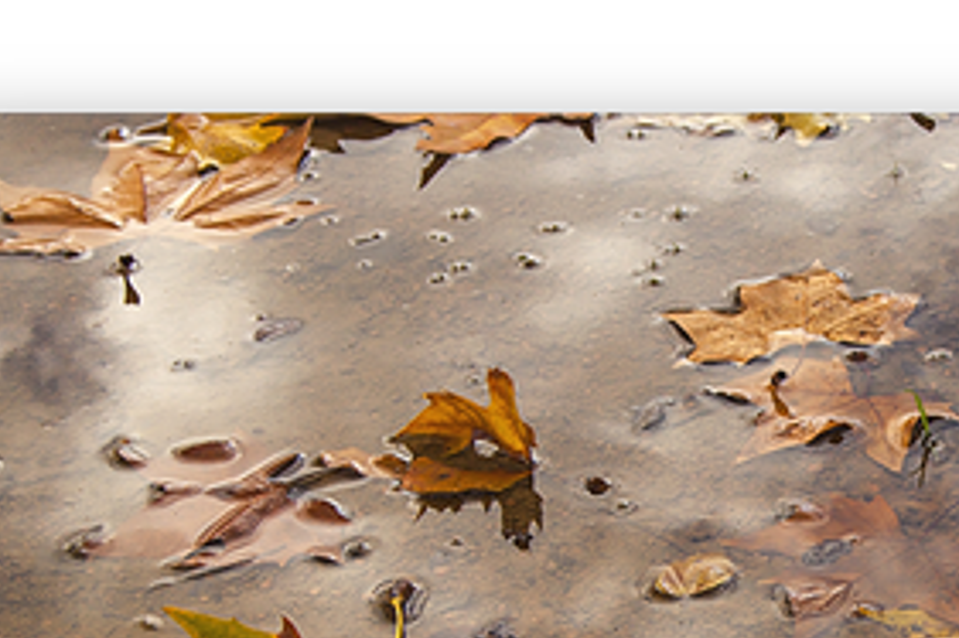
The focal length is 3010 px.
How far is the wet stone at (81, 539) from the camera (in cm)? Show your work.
Opposite edges: (63, 552), (107, 532)
Physical span ~ 2.3 cm
Span in the image = sqrt((107 - 63)**2 + (552 - 532)**2) = 48 px
Distance = focal length * physical span / span in the image = 3010 * 2.3 / 48 = 144.2 cm
